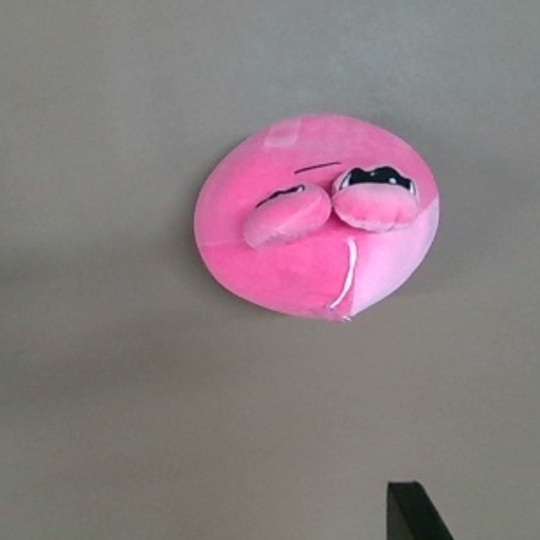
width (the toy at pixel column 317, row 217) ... 17.6 centimetres
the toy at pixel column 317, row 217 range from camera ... 43.0 centimetres
